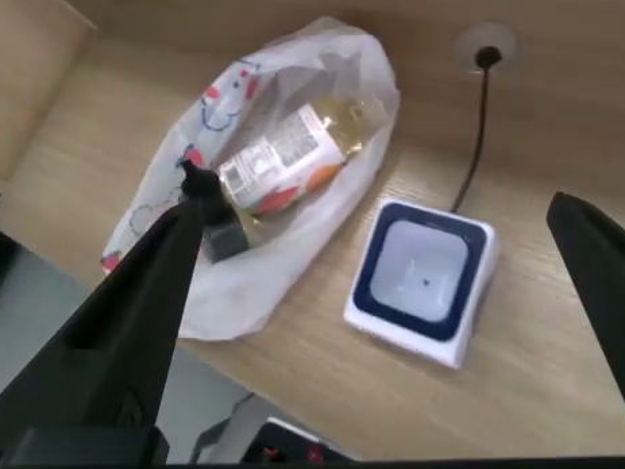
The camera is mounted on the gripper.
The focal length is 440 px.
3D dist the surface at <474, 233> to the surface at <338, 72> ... 0.244 m.
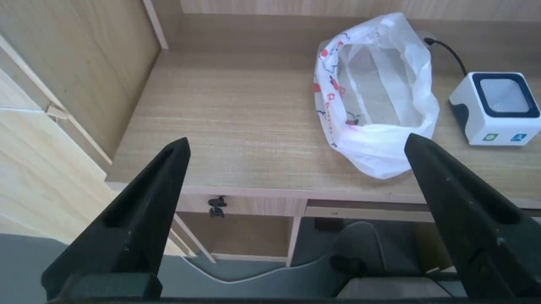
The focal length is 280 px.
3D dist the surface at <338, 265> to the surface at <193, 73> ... 0.845 m.
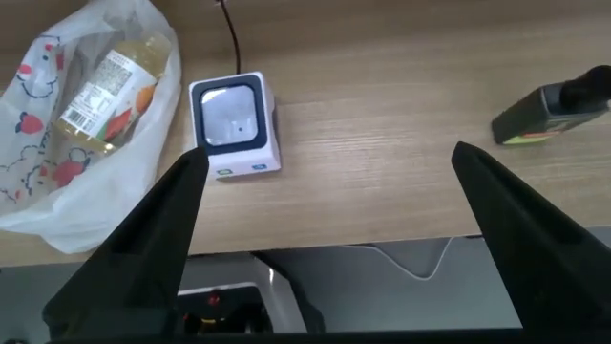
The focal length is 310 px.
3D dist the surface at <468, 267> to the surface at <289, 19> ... 1.017 m.
